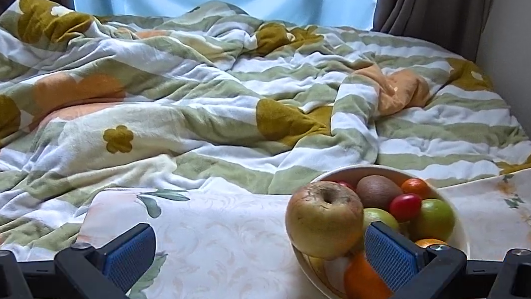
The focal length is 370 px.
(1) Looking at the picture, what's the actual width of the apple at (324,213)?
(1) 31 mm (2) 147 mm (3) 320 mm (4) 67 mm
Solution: (4)
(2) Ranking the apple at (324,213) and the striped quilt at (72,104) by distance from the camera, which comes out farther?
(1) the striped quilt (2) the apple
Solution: (1)
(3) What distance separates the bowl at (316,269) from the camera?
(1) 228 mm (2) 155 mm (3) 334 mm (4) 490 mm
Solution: (3)
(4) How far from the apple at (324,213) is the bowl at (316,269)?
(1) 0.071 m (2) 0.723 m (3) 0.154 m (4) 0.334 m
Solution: (1)
